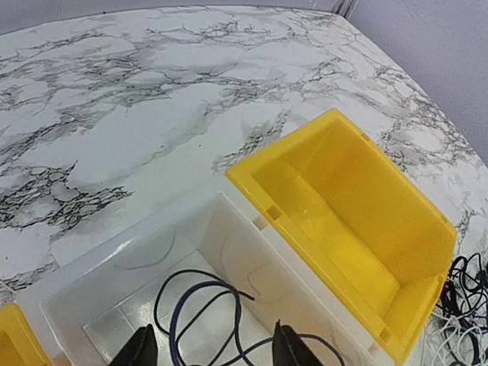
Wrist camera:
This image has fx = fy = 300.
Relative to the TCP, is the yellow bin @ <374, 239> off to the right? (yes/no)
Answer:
yes
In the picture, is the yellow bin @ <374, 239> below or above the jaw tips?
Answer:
above
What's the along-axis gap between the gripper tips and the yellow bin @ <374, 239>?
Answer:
132 millimetres
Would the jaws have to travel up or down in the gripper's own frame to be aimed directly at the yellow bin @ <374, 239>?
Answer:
down
